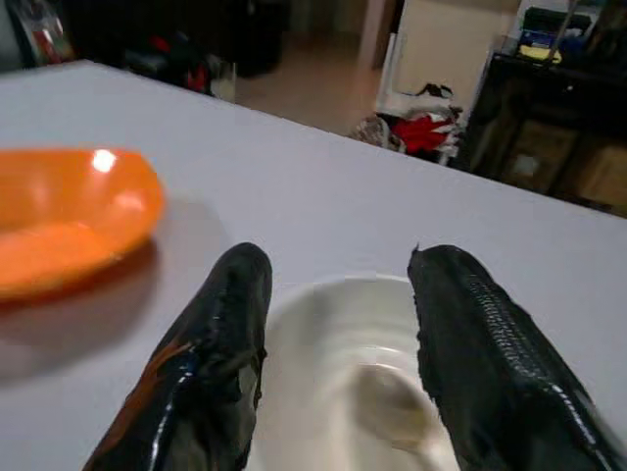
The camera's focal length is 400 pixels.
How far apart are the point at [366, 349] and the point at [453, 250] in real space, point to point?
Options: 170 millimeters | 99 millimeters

170 millimeters

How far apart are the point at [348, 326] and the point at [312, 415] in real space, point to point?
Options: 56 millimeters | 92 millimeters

56 millimeters

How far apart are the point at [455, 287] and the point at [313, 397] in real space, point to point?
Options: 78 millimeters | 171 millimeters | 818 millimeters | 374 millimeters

171 millimeters

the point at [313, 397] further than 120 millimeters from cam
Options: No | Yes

Yes

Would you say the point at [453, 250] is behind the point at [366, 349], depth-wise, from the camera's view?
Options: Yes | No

No

